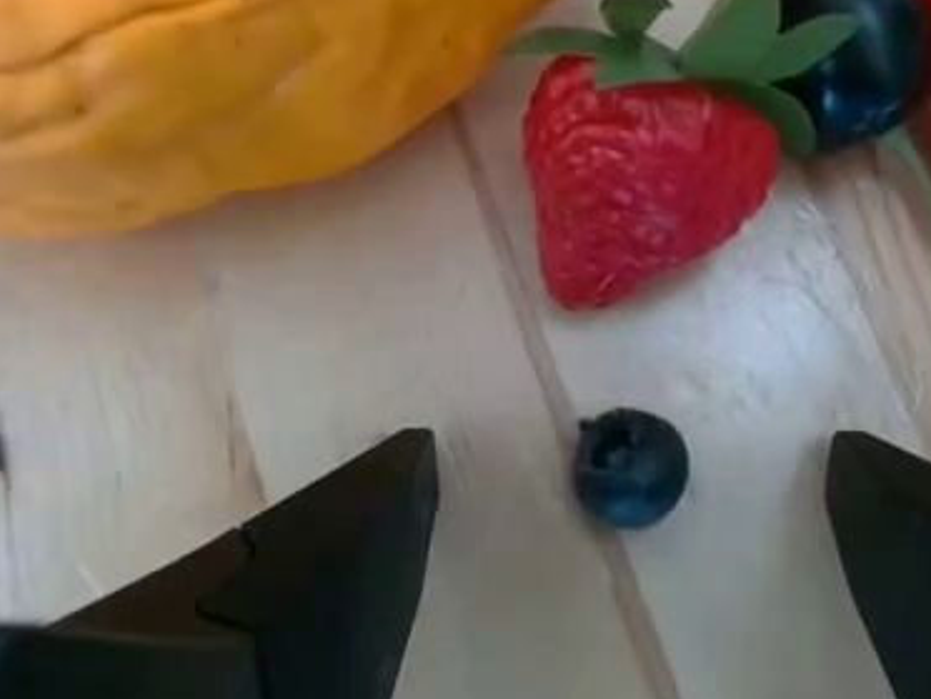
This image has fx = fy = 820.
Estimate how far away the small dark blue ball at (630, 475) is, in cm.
10.4
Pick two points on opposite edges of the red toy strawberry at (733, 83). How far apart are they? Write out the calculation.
True size: about 4.4 cm
Opposite edges: (533, 188), (851, 23)
Size in the image = sqrt((851 - 533)^2 + (188 - 23)^2) = 358 px
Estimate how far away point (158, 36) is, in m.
0.073
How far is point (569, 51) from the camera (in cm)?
9.3
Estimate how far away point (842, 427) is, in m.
0.112
